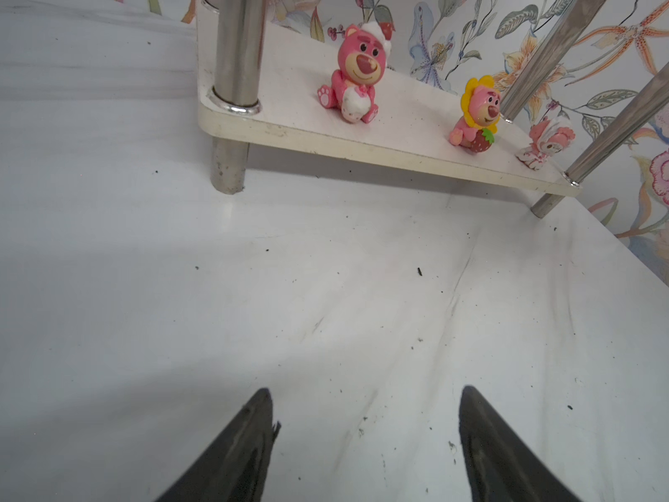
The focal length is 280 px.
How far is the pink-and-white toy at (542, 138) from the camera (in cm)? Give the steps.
Physical span ≈ 4.2 cm
Edges: (533, 126), (554, 154)
Span in the image = sqrt((554 - 533)^2 + (154 - 126)^2) = 35 px
Depth = focal length * physical span / span in the image = 280 * 4.2 / 35 = 33.6 cm
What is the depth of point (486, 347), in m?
0.229
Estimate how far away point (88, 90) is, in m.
0.224
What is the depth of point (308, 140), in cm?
20.0
